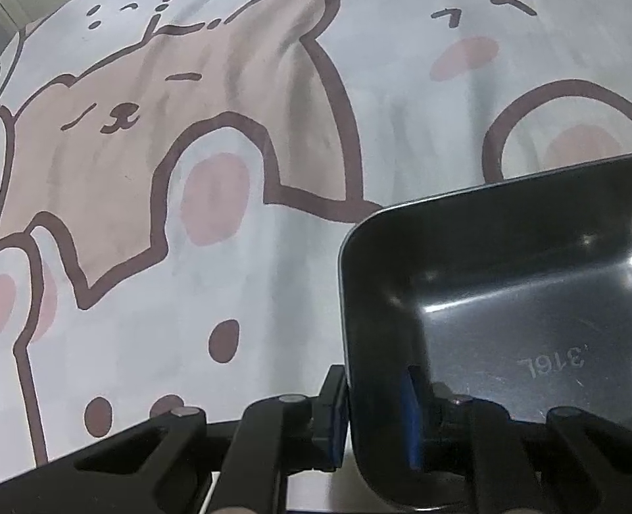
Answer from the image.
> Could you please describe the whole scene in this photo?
A dark, shiny metal tray with rounded corners rests on a pale cloth printed with cartoon animals in brown outlines and pink patches. A black two-fingered gripper reaches in from the bottom of the view, with the near wall of the tray between its fingers.
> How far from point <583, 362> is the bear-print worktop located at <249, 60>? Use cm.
28.5
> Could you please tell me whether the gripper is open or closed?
It is open.
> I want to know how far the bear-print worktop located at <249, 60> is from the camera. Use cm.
32.8
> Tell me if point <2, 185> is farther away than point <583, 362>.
Yes
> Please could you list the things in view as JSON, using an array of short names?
["dark metal tray", "cloth with cartoon animal print", "black gripper"]
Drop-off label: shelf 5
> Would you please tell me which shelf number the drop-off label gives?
The label gives shelf 5.
